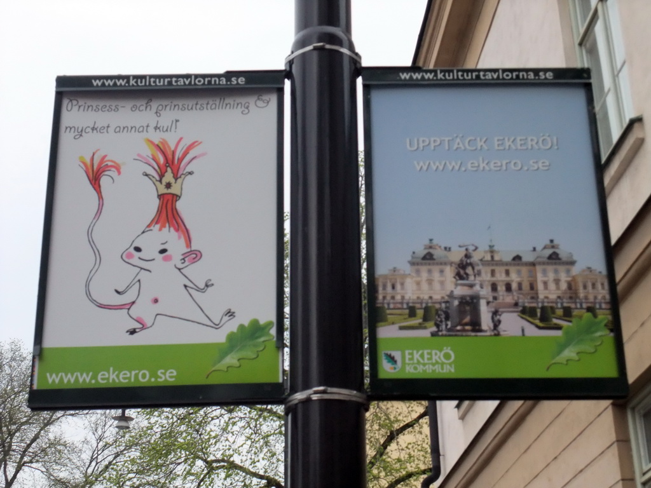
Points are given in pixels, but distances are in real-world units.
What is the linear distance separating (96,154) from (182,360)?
3.87ft

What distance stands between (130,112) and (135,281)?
0.92m

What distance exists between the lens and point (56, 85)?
4.61 m

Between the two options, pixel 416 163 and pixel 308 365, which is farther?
pixel 416 163

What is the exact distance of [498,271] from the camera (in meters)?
4.13

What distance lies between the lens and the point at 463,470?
37.7 feet

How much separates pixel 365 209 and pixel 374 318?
546mm

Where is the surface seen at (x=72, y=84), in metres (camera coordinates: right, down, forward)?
(-1.24, -0.78, 4.59)

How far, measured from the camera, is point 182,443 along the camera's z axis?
1981cm

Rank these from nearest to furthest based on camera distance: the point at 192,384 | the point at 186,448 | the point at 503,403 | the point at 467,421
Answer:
the point at 192,384
the point at 503,403
the point at 467,421
the point at 186,448

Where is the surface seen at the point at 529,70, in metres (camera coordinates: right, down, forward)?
(1.02, -0.87, 4.71)

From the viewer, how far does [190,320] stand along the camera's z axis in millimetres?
3900

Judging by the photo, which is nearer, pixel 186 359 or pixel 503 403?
pixel 186 359

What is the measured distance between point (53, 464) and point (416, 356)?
25454 mm

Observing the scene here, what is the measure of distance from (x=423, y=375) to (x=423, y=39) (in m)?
10.2

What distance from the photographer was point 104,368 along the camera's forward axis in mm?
3869

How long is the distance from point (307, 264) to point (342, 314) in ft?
0.77

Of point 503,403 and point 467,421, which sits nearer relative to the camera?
point 503,403

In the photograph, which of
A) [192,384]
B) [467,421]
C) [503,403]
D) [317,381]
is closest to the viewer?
[317,381]

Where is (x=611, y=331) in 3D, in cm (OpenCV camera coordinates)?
(124, 38, 407)

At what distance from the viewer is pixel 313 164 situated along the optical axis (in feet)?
11.7

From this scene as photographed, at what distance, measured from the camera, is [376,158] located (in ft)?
14.1

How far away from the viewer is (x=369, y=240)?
13.3 feet
